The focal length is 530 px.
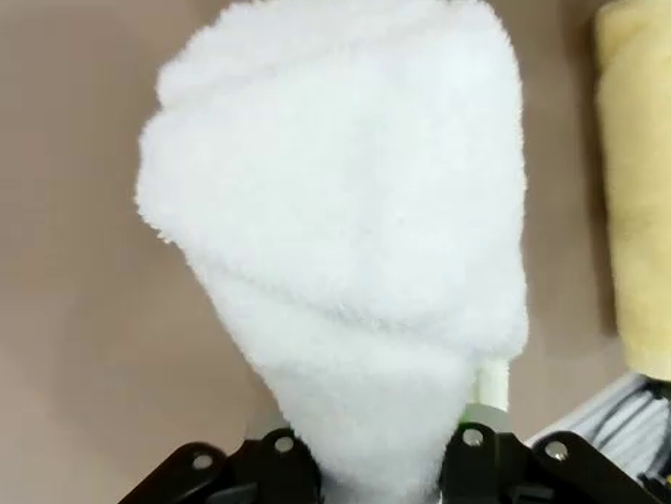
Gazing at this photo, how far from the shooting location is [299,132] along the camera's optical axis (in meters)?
0.072

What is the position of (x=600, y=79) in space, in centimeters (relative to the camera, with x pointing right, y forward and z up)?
(12.8, 22.6, 8.4)

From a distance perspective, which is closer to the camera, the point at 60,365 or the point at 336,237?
the point at 336,237

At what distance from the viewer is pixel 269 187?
74 mm

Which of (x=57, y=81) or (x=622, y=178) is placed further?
(x=622, y=178)

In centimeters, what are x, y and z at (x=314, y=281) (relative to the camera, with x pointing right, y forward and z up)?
(-0.3, 7.6, -0.4)

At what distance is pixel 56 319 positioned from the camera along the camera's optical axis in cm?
20.2

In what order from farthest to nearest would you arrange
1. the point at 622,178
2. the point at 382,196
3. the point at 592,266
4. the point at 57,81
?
the point at 592,266, the point at 622,178, the point at 57,81, the point at 382,196

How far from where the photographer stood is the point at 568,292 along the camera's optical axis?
281 mm

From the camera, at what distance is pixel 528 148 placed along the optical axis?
242 mm

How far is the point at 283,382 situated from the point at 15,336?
16.7cm

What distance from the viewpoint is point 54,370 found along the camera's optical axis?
0.682ft

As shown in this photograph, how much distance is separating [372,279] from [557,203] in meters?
0.217

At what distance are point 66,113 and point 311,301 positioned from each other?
152mm

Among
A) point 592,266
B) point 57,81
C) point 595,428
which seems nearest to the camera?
point 57,81

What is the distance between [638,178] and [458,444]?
18.8 cm

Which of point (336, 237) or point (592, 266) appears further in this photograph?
point (592, 266)

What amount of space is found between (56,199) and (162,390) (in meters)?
0.096

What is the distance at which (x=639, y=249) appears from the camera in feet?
0.790

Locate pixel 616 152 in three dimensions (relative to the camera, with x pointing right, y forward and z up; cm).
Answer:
(13.8, 23.2, 4.8)

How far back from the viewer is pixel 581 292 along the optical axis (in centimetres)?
28.5

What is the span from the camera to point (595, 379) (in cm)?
31.4

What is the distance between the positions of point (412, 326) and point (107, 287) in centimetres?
16.4
